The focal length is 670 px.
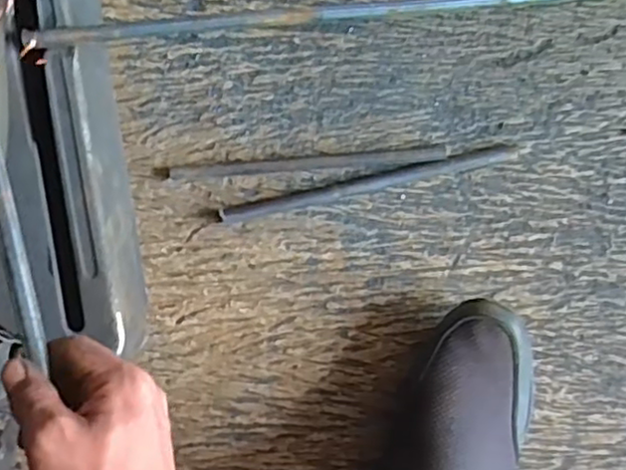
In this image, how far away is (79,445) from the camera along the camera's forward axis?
30.2 centimetres

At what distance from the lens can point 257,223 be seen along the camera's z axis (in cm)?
54.3

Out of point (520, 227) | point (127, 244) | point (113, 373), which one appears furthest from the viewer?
point (520, 227)

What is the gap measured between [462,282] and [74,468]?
0.351 meters

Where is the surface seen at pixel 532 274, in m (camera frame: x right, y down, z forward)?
(0.183, 0.033, 0.556)

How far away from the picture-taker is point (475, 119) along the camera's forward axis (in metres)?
0.552

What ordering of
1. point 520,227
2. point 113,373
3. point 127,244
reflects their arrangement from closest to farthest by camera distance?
point 113,373 → point 127,244 → point 520,227

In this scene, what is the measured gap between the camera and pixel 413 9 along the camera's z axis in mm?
486

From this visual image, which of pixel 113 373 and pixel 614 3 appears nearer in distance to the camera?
pixel 113 373

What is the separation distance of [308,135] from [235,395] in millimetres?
220

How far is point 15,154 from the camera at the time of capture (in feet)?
1.511

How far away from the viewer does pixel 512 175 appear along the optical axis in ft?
1.816

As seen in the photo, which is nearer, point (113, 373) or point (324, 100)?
point (113, 373)

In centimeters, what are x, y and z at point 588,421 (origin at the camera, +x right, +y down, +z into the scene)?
(23.1, 15.7, 56.1)

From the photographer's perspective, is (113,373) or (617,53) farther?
(617,53)

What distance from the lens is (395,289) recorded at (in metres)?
0.551

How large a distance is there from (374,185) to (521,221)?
12.7 centimetres

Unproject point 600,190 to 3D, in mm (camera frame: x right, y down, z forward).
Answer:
(240, -37, 558)

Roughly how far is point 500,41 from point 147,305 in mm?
361

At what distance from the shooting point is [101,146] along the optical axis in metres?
0.484

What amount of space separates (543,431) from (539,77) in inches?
11.63

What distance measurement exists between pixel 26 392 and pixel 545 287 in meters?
0.407

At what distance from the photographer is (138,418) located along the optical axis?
32.3cm
